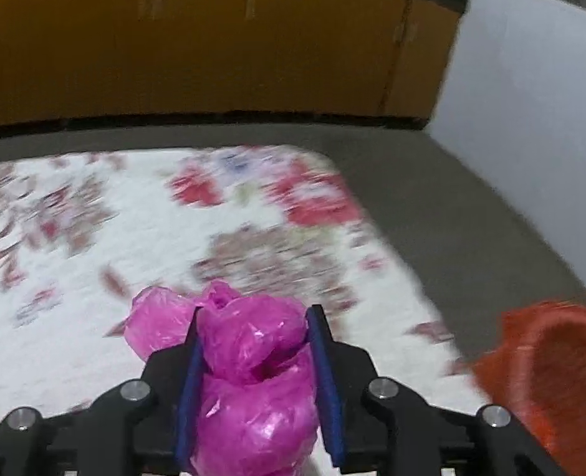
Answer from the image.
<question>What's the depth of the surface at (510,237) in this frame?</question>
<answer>Depth: 4.6 ft.</answer>
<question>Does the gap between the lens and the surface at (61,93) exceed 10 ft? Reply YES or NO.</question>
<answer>NO</answer>
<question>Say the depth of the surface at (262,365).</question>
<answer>It's roughly 0.3 ft from the lens.</answer>
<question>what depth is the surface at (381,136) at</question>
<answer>Roughly 6.3 ft from the viewpoint.</answer>
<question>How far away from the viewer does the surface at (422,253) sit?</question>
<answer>The surface at (422,253) sits about 4.0 ft away.</answer>
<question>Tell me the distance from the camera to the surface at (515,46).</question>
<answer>Looks like 4.6 ft.</answer>
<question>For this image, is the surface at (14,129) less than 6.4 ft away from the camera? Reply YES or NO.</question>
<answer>YES</answer>
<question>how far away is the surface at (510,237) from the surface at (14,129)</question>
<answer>My estimate is 7.2 ft.</answer>
